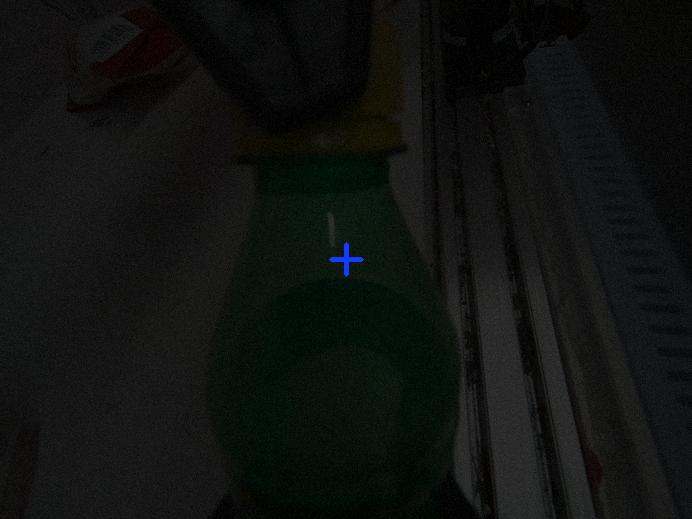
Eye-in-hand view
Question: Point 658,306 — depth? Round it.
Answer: 0.16 meters

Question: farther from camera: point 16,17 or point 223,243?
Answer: Point 16,17

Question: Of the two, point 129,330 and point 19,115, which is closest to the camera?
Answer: Point 129,330

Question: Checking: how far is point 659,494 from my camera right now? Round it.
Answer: 0.13 meters

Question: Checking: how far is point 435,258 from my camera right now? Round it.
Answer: 0.22 meters

